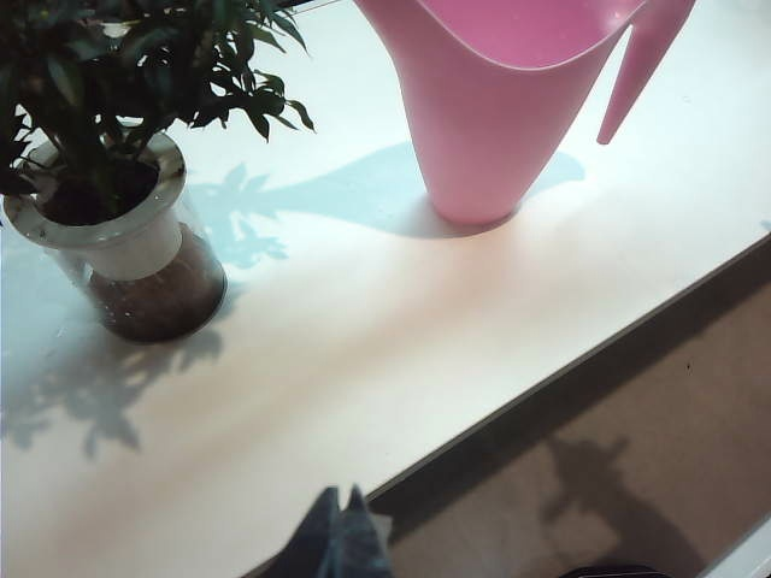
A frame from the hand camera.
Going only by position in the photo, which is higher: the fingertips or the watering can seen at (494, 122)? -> The watering can seen at (494, 122)
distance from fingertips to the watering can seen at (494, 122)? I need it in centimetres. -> ~33.0 cm
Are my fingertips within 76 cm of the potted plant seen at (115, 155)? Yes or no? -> Yes
